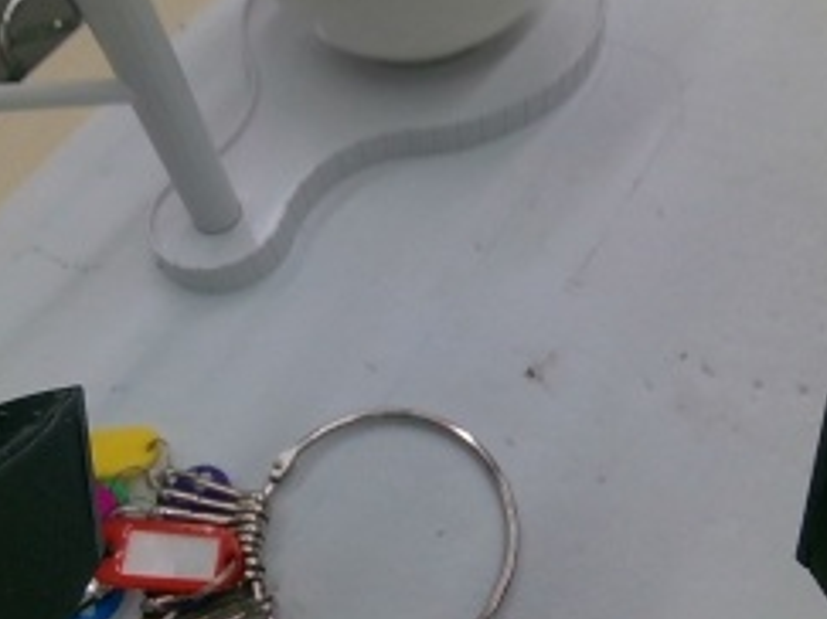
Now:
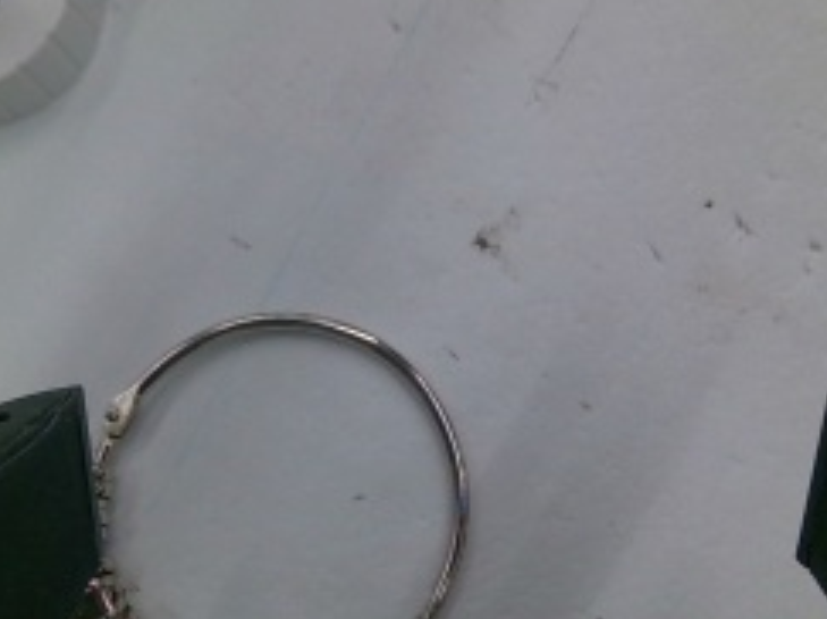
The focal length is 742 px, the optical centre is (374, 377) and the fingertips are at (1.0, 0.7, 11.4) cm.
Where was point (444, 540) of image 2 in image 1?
[499, 565]
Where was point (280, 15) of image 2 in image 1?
[405, 239]
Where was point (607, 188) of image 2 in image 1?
[614, 344]
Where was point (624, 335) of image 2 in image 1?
[628, 435]
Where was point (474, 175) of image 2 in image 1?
[526, 333]
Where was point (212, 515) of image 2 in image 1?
[337, 538]
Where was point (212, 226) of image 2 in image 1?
[352, 357]
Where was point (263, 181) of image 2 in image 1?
[389, 331]
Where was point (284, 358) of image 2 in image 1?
[395, 440]
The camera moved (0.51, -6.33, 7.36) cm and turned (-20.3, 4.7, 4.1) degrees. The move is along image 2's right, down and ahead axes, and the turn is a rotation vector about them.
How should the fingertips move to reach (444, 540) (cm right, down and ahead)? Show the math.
Same point in image 1: (499, 565)
Lens distortion: small
Without the rotation = (499, 565) rotated by (20.3, -4.7, -4.1) degrees = (438, 291)
Shift in y = 291 - 540 = -249 px
Pixels from centre = 291 - 377 = -86 px
Depth = (focal length × move down - pixels from centre × move ahead) / shift = (742 × (-6.33) - (-86) × 7.36) / (-249) = (-4696.86 - (-632.96)) / (-249) = -4063.9 / (-249) = 16.3 cm
Right of the camera = (x - centre x) × depth / focal length = (444 - 374) × 16.3 / 742 = 1.5 cm
Down from the camera = (y - centre y) × depth / focal length = (540 - 377) × 16.3 / 742 = 3.6 cm
Offset = (right, down, depth) - fingertips = (1.5, 3.6, 16.3) - (1.0, 0.7, 11.4) = (0.5, 2.9, 4.9) cm
Between the fingers? no
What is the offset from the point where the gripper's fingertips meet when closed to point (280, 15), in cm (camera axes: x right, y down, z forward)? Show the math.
Same point in image 1: (405, 239)
Lens distortion: small
Without the rotation = (405, 239) rotated by (20.3, -4.7, -4.1) degrees = (322, -66)
Shift in y = -66 - 15 = -81 px
Pixels from centre = -66 - 377 = -443 px
Depth = (focal length × move down - pixels from centre × move ahead) / shift = (742 × (-6.33) - (-443) × 7.36) / (-81) = (-4696.86 - (-3260.48)) / (-81) = -1436.38 / (-81) = 17.7 cm
Right of the camera = (x - centre x) × depth / focal length = (280 - 374) × 17.7 / 742 = -2.2 cm
Down from the camera = (y - centre y) × depth / focal length = (15 - 377) × 17.7 / 742 = -8.6 cm
Offset = (right, down, depth) - fingertips = (-2.2, -8.6, 17.7) - (1.0, 0.7, 11.4) = (-3.2, -9.3, 6.3) cm
Between the fingers? no
